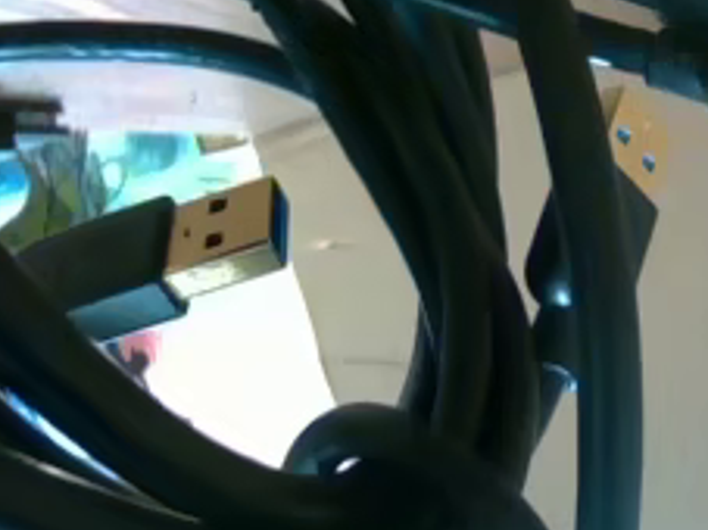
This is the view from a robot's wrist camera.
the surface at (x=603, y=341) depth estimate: 9.4 cm.
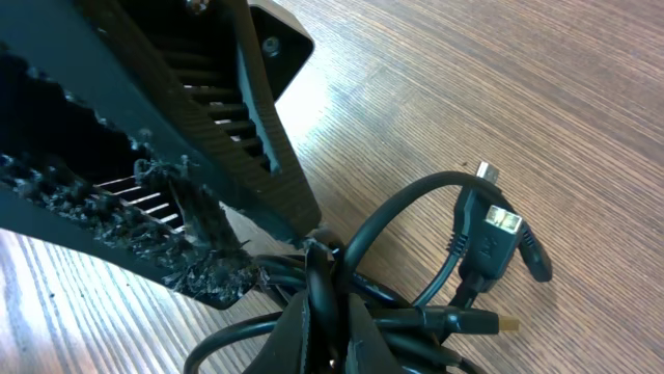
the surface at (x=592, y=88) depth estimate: 24.0 cm.
